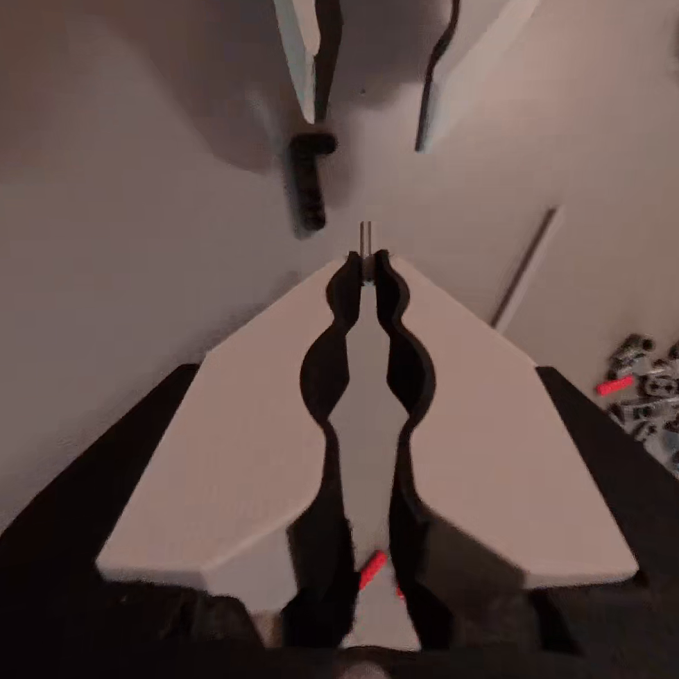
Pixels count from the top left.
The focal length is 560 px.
is pixel 643,509 further away than 5.6 inches from cam
No

depth check: pixel 278,584 vs pixel 358,591, which is farther
Checking pixel 278,584 against pixel 358,591, the farther from the camera turns out to be pixel 358,591.

At what distance from the camera does pixel 521,230 appear? Measure in inches. Round it.
From the lens, pixel 521,230 is about 8 inches away.

Find the depth of pixel 592,337. Measure in inches. Round it.
Measured from the camera, pixel 592,337 is 9 inches away.

